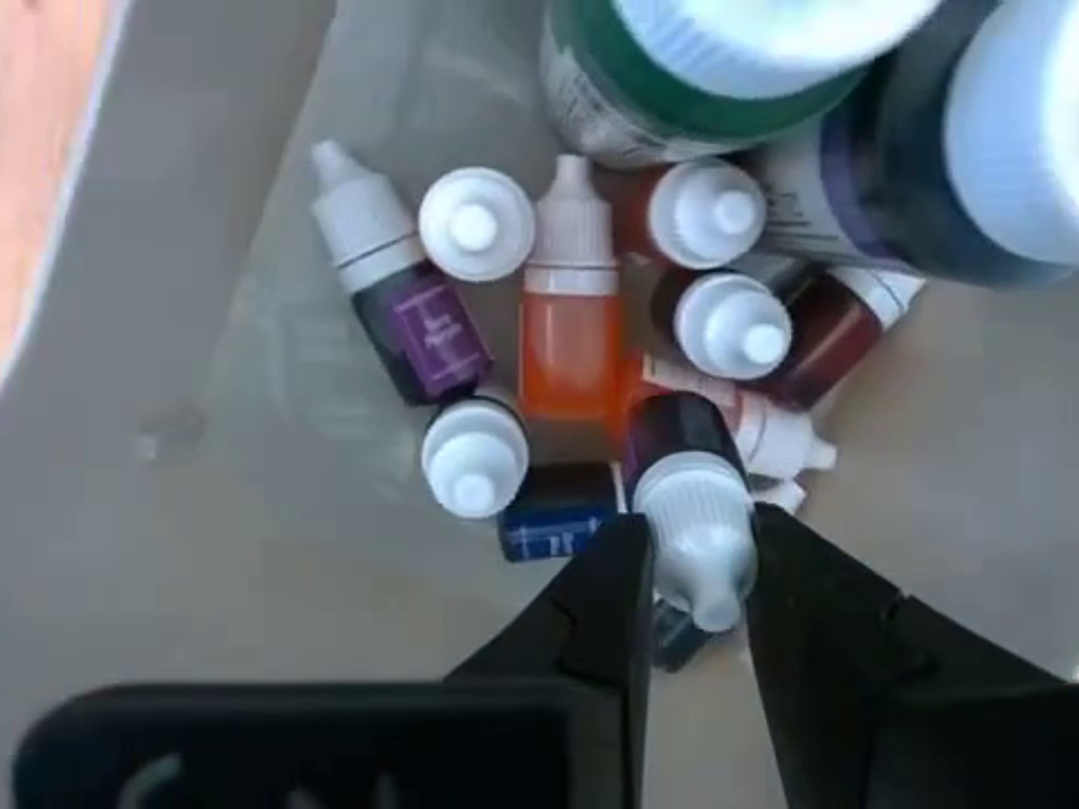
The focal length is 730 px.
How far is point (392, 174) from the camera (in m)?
0.139
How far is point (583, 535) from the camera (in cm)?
12.9
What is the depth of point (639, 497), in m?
0.105
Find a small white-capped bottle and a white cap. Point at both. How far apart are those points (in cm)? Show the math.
Small white-capped bottle: at (475, 441), depth ≈ 12.0 cm
White cap: at (475, 212), depth ≈ 11.0 cm
Difference in the image plane ≈ 3.5 cm
Depth difference = 12.0 - 11.0 = 1.0 cm
Total distance = √(difference in the image plane² + depth difference²) = √(3.5² + 1.0²) = 3.6 cm
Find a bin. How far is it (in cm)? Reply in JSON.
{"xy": [176, 526], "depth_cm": 15.2}
